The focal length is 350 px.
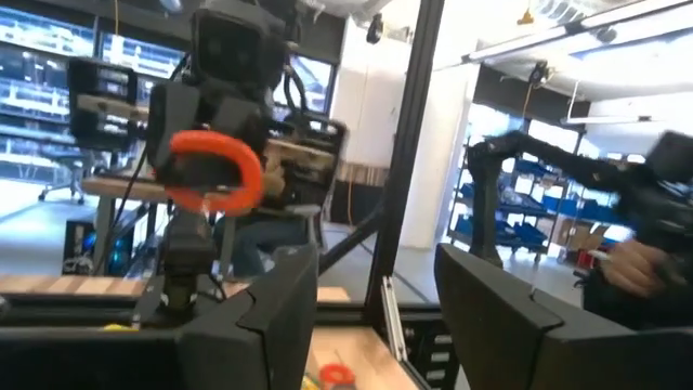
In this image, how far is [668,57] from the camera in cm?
349.9

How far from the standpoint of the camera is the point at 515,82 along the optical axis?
4883mm

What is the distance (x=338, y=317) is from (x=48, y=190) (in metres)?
4.262

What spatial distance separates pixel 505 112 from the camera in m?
4.913

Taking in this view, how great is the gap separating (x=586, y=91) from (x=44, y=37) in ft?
21.061

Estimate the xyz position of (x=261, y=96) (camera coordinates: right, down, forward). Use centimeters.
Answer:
(-6.1, -7.1, 24.6)

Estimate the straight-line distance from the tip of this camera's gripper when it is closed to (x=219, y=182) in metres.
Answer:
0.113

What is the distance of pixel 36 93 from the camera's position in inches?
135.91

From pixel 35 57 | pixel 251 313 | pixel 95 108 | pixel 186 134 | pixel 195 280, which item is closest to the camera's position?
pixel 251 313

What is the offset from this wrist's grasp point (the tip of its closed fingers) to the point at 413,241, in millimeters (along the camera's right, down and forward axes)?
(794, 515, 4288)

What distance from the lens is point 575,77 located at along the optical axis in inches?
174.84

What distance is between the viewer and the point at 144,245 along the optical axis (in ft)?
8.020

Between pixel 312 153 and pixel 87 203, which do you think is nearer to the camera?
pixel 312 153

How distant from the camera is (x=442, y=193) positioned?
4.387 m

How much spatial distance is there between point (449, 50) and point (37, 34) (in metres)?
4.156

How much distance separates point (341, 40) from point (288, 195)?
445.7 cm

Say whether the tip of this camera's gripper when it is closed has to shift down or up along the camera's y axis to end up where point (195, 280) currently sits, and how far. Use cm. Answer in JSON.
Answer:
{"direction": "down", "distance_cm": 11.8}

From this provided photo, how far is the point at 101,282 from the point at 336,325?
46.1cm

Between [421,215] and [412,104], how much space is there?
12.547ft

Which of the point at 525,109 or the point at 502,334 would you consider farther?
the point at 525,109

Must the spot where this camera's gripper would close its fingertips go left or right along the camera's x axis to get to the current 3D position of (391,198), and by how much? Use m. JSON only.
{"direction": "right", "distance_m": 0.070}

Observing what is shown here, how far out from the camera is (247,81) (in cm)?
24.3

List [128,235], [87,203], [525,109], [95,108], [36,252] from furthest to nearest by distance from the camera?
[525,109], [87,203], [36,252], [128,235], [95,108]

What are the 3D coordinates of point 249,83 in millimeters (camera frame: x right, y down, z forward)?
(-69, -80, 243)

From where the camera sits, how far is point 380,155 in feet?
14.672

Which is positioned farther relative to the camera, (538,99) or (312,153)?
(538,99)

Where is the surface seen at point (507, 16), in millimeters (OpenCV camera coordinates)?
(1457, -1668, 3195)
